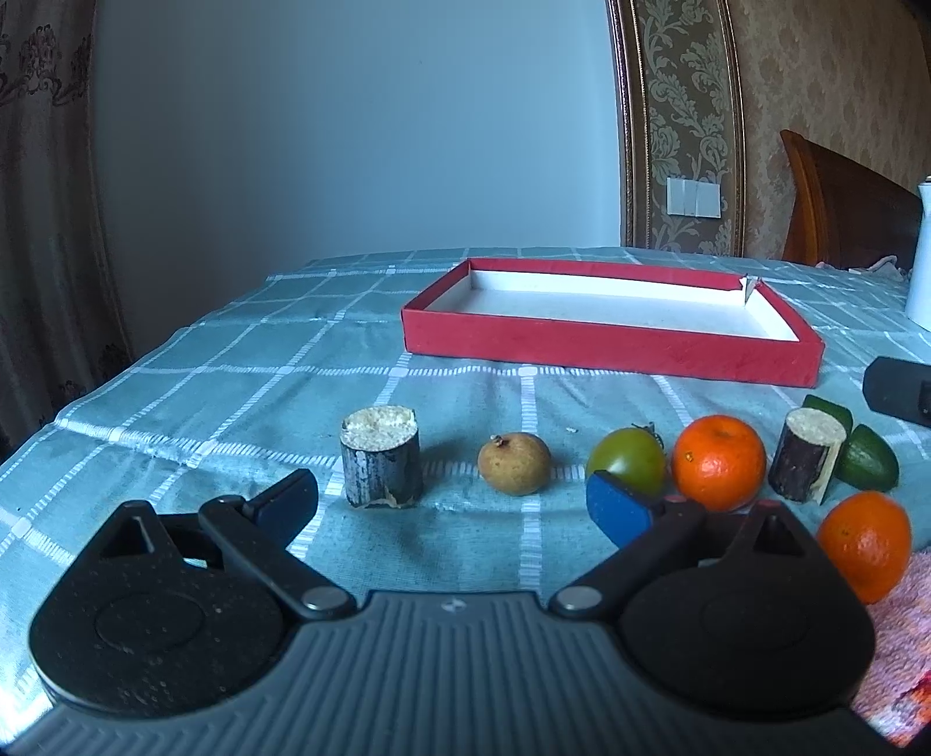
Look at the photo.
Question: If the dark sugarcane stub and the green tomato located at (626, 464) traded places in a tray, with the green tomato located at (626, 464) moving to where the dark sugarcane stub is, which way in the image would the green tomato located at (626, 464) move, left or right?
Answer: Left

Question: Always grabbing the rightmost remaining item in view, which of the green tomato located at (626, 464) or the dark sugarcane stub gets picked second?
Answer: The dark sugarcane stub

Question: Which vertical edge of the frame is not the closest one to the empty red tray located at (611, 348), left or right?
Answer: Left

